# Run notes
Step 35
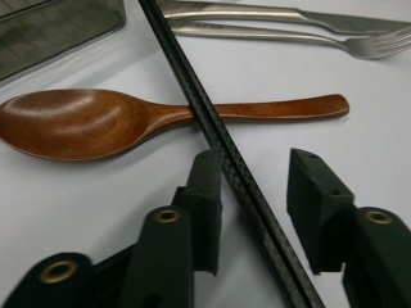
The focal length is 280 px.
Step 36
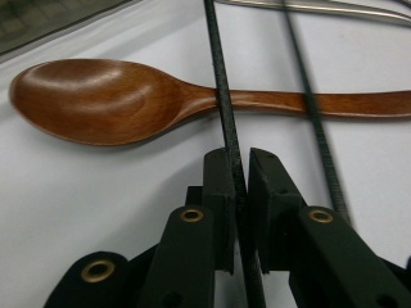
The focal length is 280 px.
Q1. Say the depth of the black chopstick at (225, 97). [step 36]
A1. 12.2 cm

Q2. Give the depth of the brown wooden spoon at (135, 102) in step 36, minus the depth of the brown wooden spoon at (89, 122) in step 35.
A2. -2.1 cm

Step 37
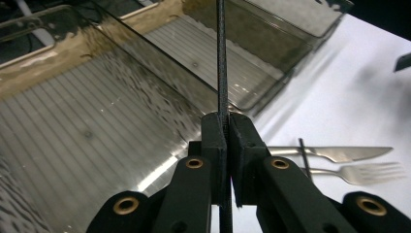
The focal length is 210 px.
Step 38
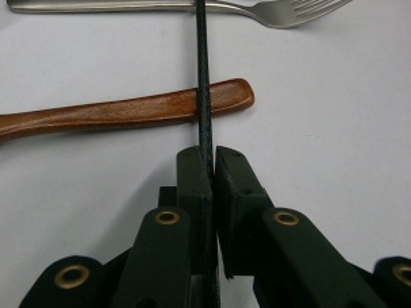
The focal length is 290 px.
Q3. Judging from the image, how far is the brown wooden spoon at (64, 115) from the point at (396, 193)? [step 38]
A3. 14.2 cm

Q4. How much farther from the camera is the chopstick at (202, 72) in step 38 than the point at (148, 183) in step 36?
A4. 2.2 cm

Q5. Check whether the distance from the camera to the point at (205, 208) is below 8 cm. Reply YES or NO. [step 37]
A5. YES

